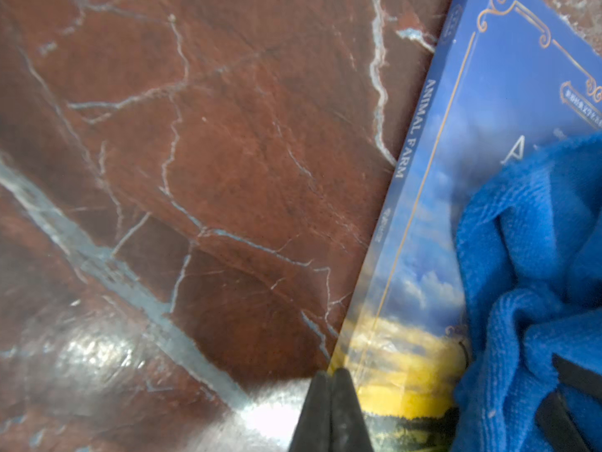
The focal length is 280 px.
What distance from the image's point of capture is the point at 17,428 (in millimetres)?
84

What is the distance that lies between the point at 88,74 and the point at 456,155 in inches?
4.46

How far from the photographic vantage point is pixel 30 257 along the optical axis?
0.079 m

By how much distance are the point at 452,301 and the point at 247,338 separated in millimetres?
77

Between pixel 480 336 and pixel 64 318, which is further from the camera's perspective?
pixel 480 336

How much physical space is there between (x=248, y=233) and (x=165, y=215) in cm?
2.3

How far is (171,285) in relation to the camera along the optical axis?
0.289ft

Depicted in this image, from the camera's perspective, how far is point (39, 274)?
8.0cm

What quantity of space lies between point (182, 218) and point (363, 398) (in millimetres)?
83

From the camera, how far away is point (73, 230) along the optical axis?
81 millimetres

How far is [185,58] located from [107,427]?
0.336 feet

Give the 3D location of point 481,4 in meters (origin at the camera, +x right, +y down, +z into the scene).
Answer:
(0.064, -0.073, 0.092)

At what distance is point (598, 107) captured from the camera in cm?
11.1

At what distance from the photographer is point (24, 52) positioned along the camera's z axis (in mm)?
74

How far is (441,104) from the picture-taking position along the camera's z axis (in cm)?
9.4

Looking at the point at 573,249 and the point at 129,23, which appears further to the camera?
the point at 573,249

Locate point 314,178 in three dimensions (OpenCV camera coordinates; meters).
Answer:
(0.005, -0.015, 0.094)

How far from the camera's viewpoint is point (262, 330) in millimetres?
96

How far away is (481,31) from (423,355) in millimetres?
114

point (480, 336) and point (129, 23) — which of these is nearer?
point (129, 23)

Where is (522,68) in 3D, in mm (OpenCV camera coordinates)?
(87, -58, 99)
